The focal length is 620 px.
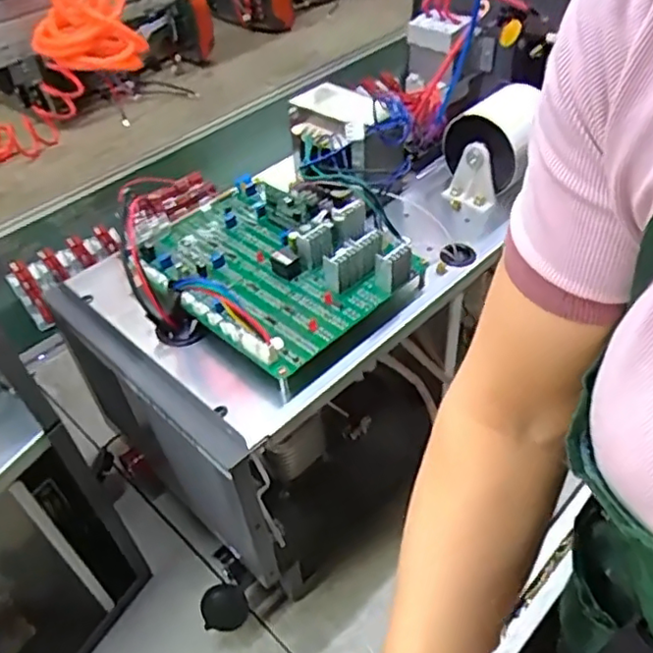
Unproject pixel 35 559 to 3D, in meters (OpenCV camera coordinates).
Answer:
(-0.263, 0.210, 0.559)

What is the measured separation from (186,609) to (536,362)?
1.406ft

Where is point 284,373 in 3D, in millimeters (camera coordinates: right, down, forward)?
(-29, 32, 426)

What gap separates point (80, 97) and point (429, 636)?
1.158m

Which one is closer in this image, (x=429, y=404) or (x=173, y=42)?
(x=429, y=404)

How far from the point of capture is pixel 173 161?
3.989 feet

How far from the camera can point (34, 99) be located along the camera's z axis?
123.8 cm

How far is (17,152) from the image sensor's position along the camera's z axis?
3.795 feet

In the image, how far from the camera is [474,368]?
35.1cm

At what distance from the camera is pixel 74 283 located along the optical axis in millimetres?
530

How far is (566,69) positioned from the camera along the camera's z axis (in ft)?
0.807

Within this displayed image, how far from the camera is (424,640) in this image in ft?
1.108

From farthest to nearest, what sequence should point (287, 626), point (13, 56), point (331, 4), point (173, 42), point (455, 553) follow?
point (331, 4) > point (173, 42) > point (13, 56) > point (287, 626) > point (455, 553)

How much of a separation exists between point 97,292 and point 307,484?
0.947 feet

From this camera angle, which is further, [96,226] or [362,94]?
[362,94]

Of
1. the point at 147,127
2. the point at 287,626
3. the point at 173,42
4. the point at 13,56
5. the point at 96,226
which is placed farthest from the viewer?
the point at 173,42

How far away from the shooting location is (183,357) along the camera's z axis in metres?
0.471

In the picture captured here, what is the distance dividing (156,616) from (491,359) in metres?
0.422

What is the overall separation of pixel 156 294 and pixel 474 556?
30.6 cm

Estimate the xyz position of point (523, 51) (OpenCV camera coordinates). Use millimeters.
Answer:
(197, -274, 628)

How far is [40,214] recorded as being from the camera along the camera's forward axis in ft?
3.554

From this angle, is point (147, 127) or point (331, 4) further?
point (331, 4)

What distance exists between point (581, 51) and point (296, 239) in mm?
291
